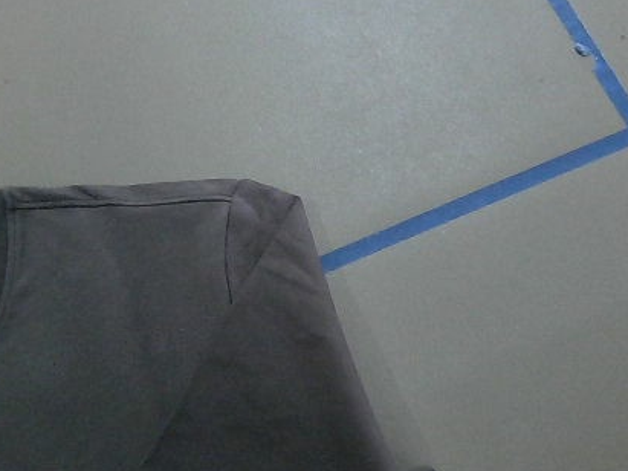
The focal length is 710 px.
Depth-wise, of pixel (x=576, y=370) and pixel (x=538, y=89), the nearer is pixel (x=576, y=370).
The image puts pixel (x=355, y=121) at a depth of 402 mm.
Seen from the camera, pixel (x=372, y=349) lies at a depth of 355 mm.
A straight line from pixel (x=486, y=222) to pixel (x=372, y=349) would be 91 mm long.
